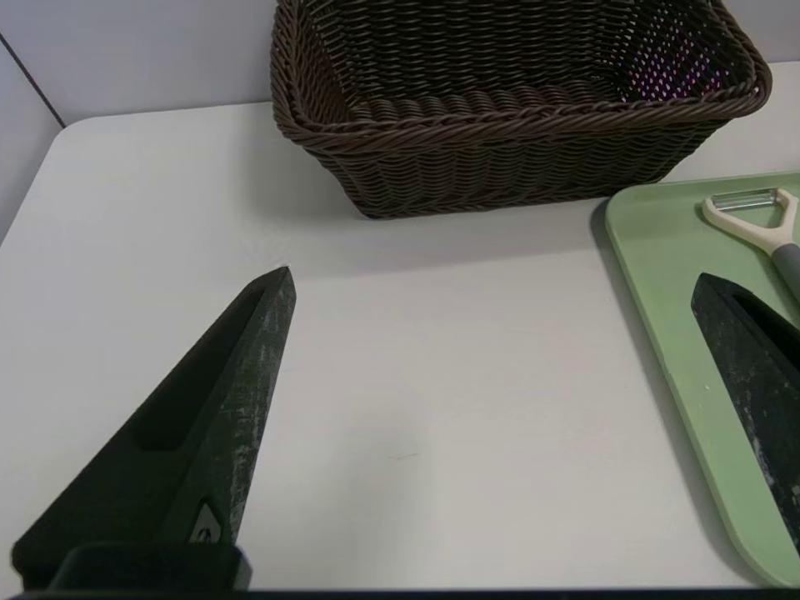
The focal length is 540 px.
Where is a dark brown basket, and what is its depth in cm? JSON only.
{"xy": [415, 123], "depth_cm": 29.6}
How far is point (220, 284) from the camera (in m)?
0.356
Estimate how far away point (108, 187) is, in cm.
41.5
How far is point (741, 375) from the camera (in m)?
0.103
